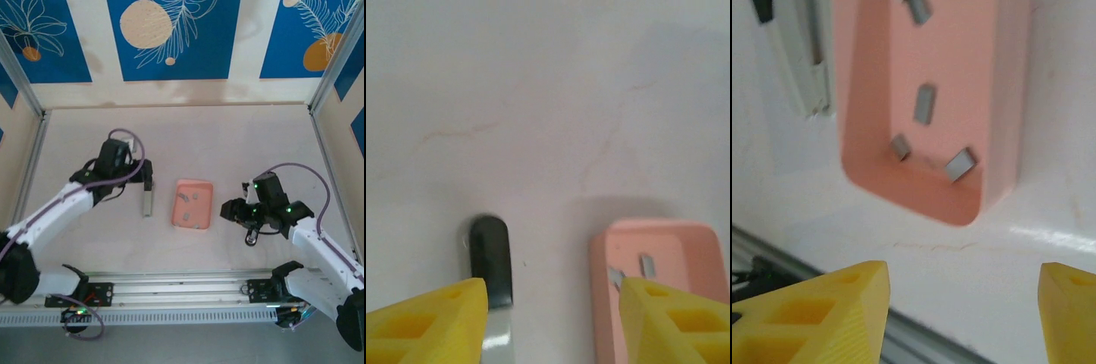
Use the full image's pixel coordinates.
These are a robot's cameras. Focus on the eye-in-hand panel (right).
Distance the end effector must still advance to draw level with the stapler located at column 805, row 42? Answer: 23.2 cm
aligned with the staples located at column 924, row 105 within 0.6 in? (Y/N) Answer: N
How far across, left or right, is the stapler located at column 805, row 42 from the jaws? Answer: 13.5 cm left
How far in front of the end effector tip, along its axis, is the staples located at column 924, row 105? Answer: 15.5 cm
